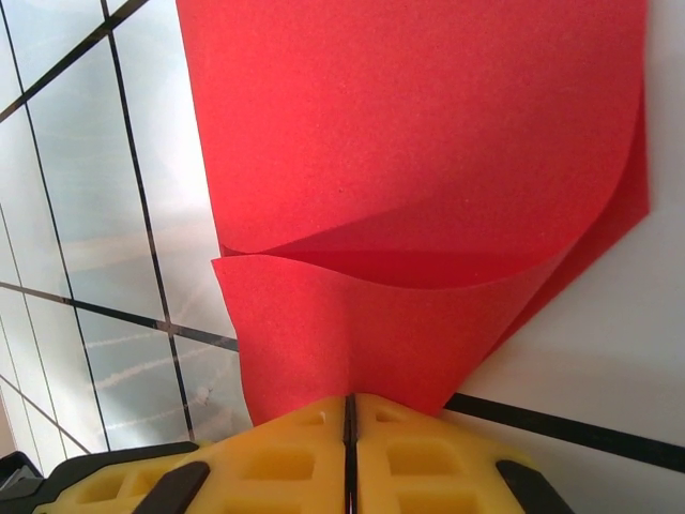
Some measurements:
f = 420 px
Q1. closer one? pixel (126,408) / pixel (421,210)
Use a full sentence.
A1. Looking at pixel (126,408) and pixel (421,210), what sits nearer the lens is pixel (421,210).

Q2. how far apart pixel (395,70) and pixel (293,314)
Roughly is fine. Tell me briefly.
A2. The distance separating pixel (395,70) and pixel (293,314) is roughly 6 centimetres.

Q3. Find the depth of pixel (395,70). Roughly is fine. Tell me briefly.
A3. The camera's distance to pixel (395,70) comes out to 7 centimetres.

